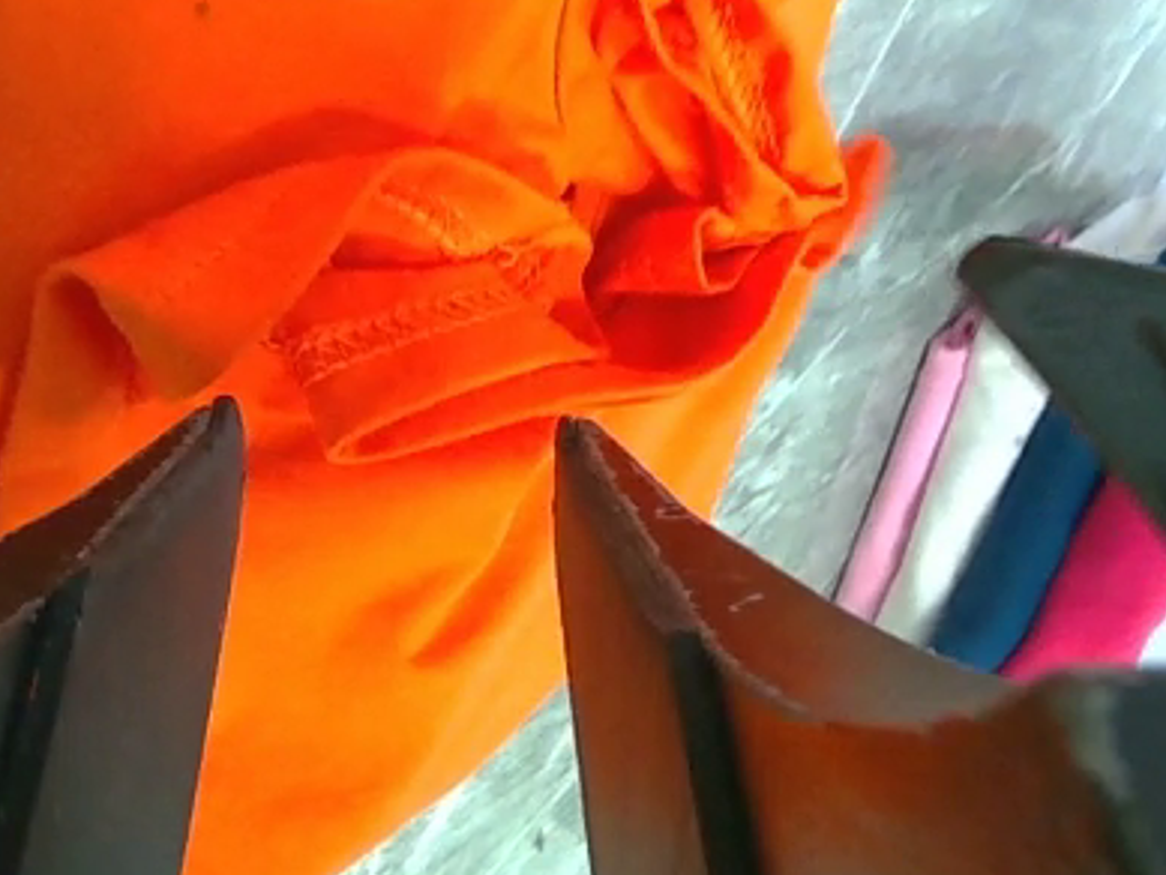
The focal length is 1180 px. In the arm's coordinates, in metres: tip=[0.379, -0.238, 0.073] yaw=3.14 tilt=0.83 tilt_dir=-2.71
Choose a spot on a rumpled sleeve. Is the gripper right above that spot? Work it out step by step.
Rumpled sleeve: at (391, 337)
Spot straight below the gripper: (143, 264)
Error right in the picture ≈ 0.024 m
Error up in the picture ≈ -0.010 m
Picture right, in the arm's axes = (cos(yaw), sin(yaw)) = (cos(3.14), sin(3.14)) = (-1.000, 0.002)
Picture up, in the arm's axes = (-sin(yaw), cos(yaw)) = (-0.002, -1.000)
Move = error right · picture right + error up · picture up = 0.024 · (-1.000, 0.002) + (-0.010) · (-0.002, -1.000) = (-0.024, 0.010) m
Goal = tip + move = (0.379, -0.238) + (-0.024, 0.010) = (0.355, -0.228) m
Distance to move = √((-0.024)² + 0.010²) = 0.026 m
Lined up (within 0.02 m)? 0.026 ≥ 0.02, so no
